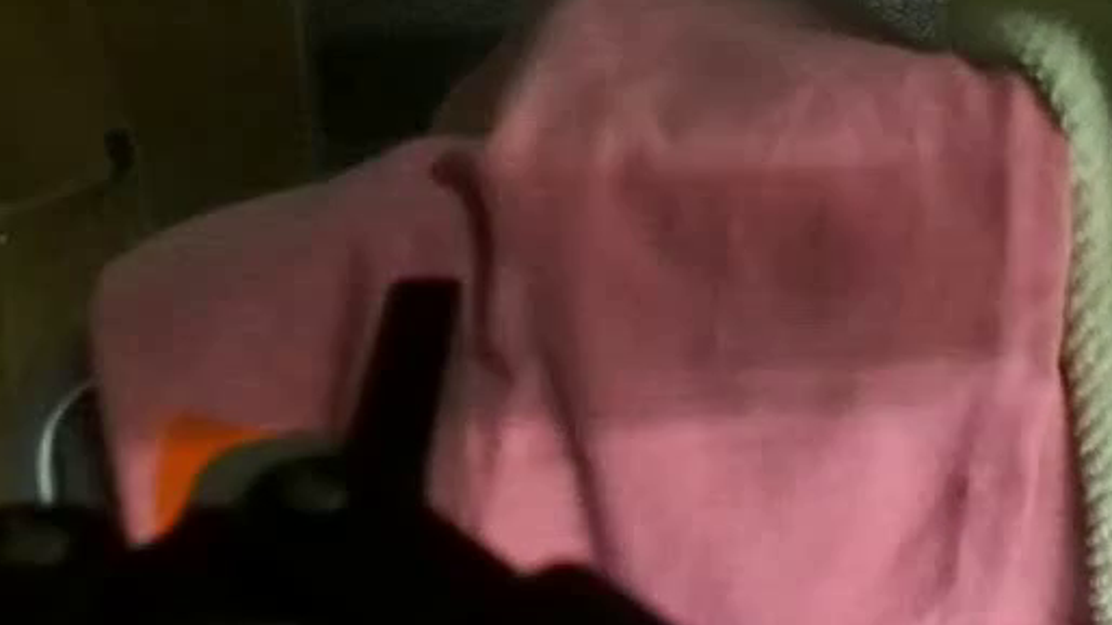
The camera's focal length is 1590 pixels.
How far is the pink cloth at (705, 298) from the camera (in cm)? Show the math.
Physical size ~ 12.2 cm
Edges: (95, 322), (1063, 284)
Size in the image = sqrt((1063 - 95)**2 + (322 - 284)**2) = 969 px
Depth = focal length * physical size / size in the image = 1590 * 12.2 / 969 = 20.0 cm
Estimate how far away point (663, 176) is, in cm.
20.1
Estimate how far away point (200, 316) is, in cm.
20.4
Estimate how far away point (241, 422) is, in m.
0.200
